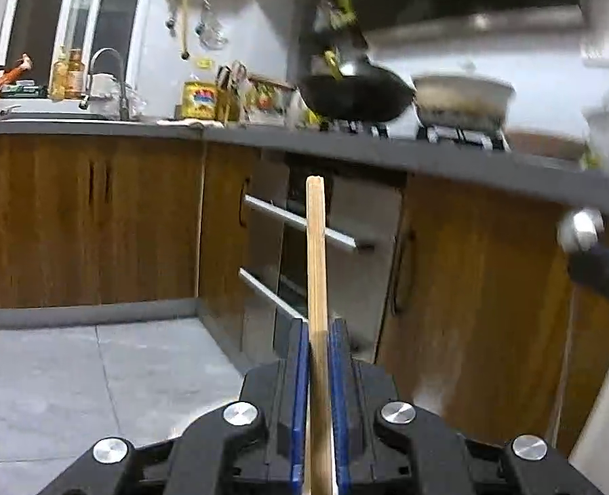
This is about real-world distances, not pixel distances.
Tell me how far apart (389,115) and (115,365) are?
1183mm

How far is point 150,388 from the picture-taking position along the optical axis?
1.192 m

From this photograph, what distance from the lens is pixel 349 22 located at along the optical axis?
1.469 m

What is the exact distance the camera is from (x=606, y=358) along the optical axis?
386mm

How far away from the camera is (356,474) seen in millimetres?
64

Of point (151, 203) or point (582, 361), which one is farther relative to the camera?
point (151, 203)

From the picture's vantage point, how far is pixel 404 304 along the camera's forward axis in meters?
0.690

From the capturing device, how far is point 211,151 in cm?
148.4

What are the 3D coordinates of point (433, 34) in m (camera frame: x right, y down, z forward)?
(0.442, -0.729, 1.257)

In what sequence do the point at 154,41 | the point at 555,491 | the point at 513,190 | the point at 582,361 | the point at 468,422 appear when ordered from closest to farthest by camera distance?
the point at 555,491
the point at 582,361
the point at 513,190
the point at 468,422
the point at 154,41

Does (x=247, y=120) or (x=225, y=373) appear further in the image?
(x=247, y=120)

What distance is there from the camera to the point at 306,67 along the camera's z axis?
1.852 metres

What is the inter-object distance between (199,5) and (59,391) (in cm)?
183.0

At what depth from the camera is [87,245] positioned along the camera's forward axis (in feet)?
4.579

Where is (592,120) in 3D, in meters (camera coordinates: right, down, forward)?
(0.415, -0.181, 0.479)

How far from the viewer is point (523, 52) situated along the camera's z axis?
982 mm

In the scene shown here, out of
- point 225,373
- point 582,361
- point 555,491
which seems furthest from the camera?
point 225,373

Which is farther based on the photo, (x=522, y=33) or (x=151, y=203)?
(x=151, y=203)

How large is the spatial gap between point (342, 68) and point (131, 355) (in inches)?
45.85

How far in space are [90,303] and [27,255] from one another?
0.314 meters

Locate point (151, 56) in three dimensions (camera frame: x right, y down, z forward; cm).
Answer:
(-76.2, -93.5, 181.5)

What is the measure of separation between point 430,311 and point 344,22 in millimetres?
1300

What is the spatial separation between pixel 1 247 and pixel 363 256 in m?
1.278
